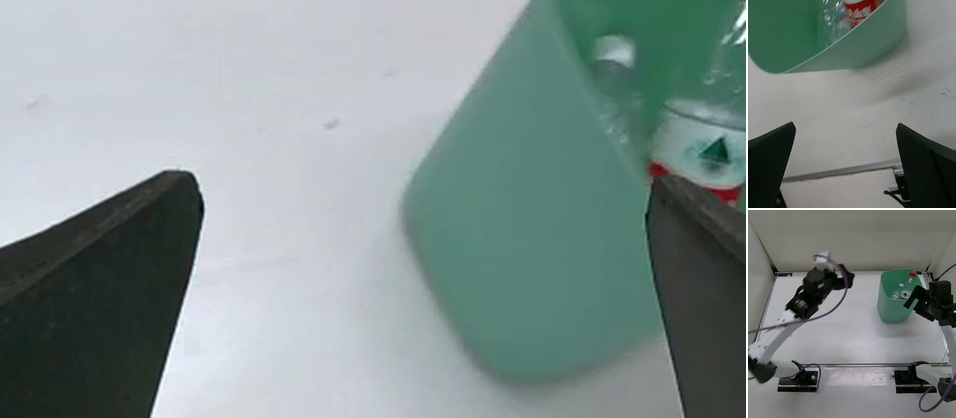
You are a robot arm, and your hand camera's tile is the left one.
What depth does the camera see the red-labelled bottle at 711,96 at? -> 503 millimetres
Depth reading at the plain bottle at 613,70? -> 567 millimetres
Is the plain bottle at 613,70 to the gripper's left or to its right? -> Right
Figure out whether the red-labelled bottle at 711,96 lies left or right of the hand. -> Right
